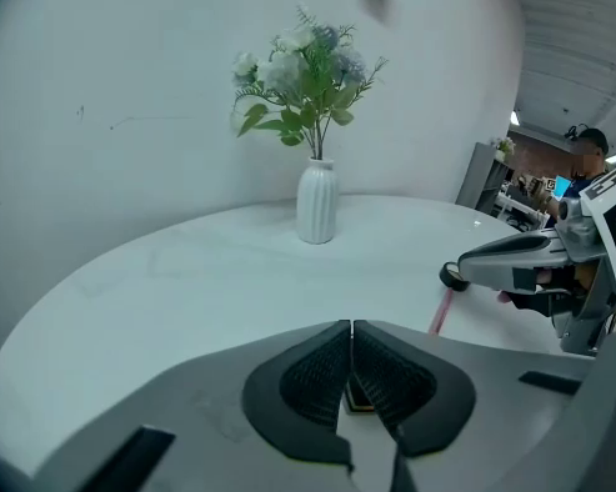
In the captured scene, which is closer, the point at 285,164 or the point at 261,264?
the point at 261,264

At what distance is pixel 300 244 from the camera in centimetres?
29.5

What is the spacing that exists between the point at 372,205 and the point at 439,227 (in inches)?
6.72

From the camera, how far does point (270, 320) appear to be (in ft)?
0.623

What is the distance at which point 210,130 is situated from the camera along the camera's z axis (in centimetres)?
28.1

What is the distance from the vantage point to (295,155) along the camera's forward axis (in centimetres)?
37.4

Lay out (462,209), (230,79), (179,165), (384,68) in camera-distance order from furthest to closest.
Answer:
(462,209) > (384,68) > (179,165) > (230,79)

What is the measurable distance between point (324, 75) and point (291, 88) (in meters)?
0.043

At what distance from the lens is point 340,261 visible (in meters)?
0.265

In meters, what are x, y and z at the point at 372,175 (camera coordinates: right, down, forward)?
(0.185, -0.207, 0.504)

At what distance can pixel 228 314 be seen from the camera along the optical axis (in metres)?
0.193

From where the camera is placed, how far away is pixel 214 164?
0.316 meters

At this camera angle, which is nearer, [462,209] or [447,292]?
[447,292]

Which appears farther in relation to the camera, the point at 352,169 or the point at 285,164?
the point at 352,169

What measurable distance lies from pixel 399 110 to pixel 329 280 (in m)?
0.511

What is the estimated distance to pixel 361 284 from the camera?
231 mm

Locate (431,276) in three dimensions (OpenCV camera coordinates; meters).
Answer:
(0.178, 0.049, 0.238)

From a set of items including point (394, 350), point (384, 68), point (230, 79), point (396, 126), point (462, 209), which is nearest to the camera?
point (394, 350)

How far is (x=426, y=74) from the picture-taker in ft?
1.207

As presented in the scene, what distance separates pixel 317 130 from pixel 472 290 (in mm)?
325

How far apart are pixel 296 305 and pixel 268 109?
257 mm

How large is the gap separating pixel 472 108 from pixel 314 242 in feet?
3.396

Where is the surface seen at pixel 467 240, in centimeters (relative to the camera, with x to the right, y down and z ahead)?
(35.2, -0.6, 32.8)
